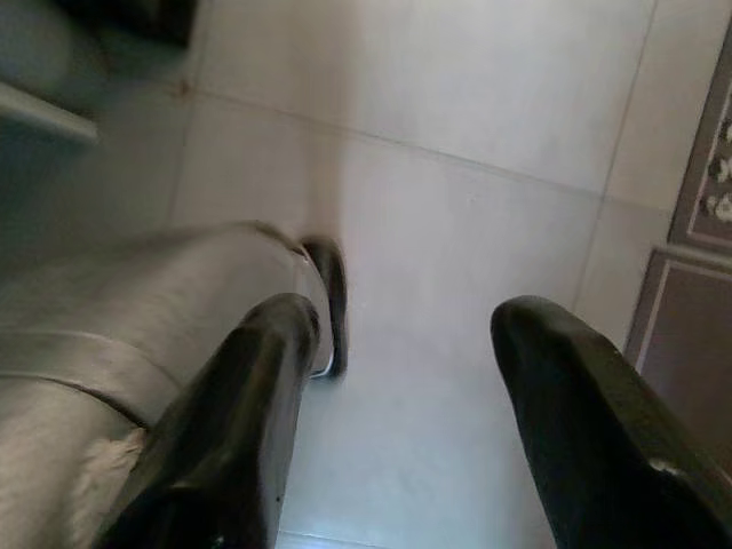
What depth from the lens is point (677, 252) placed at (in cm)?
66.6

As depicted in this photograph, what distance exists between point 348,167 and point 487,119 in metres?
0.198

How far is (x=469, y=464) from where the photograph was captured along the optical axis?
69.4 cm

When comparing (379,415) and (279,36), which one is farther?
(379,415)

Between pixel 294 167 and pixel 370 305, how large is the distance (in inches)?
8.42

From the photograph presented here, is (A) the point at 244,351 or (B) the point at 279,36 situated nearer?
(A) the point at 244,351

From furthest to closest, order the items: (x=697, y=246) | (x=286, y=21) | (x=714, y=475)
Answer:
(x=697, y=246)
(x=286, y=21)
(x=714, y=475)

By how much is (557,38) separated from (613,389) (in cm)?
67.1

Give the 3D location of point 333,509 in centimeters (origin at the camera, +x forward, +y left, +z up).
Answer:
(69.2, 5.0, -35.8)

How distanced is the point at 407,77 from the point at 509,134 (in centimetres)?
15.7

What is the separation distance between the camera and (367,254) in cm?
63.5

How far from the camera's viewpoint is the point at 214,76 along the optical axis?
0.591 meters

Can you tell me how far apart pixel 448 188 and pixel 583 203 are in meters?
0.194

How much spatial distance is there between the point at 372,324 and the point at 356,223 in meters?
0.143

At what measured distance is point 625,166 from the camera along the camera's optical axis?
638 mm

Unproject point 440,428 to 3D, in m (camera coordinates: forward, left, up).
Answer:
(0.684, -0.110, -0.233)

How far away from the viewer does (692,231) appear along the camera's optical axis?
0.665 metres

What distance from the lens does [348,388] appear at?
2.185ft

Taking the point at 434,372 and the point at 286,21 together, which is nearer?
the point at 286,21

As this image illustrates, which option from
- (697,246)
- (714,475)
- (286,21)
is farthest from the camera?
(697,246)

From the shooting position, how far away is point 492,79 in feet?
2.003

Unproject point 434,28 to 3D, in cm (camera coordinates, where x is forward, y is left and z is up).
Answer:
(59.6, -8.7, 31.5)

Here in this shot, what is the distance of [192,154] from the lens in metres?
0.603
